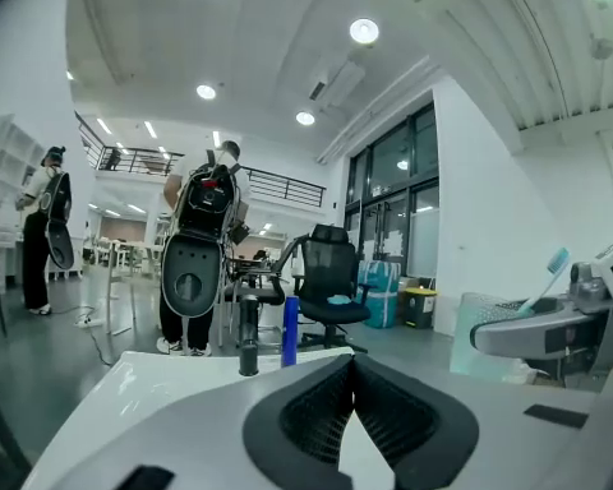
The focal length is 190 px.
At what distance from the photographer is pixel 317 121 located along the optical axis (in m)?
5.498

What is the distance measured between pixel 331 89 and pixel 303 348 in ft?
17.549

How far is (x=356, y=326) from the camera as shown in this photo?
90.07 inches

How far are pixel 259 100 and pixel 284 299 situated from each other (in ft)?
19.315

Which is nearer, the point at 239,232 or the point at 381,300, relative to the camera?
the point at 239,232

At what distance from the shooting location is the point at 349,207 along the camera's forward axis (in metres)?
5.433

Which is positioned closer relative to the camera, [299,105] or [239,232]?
[239,232]

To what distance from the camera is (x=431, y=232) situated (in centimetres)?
287.5

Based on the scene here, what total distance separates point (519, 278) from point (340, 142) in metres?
5.546

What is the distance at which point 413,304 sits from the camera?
7.347ft

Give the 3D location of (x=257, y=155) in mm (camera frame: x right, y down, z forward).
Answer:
(-1658, -2913, 6107)

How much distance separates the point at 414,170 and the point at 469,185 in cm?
161.7

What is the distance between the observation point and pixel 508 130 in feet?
3.851

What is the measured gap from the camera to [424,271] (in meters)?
2.873

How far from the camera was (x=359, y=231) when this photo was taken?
4.756 metres

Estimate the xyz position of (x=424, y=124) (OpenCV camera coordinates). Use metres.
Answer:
(2.411, -2.701, 3.314)

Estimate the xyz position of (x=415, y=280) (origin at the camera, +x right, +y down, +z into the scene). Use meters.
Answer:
(1.750, 0.563, 2.745)

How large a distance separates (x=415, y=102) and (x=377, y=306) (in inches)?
166.97

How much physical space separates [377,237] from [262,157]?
14.939 ft

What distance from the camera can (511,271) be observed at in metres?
1.364

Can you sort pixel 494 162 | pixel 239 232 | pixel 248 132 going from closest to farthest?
pixel 239 232 < pixel 494 162 < pixel 248 132

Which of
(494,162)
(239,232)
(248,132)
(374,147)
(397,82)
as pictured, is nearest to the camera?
(239,232)

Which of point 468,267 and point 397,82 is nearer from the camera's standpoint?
point 468,267
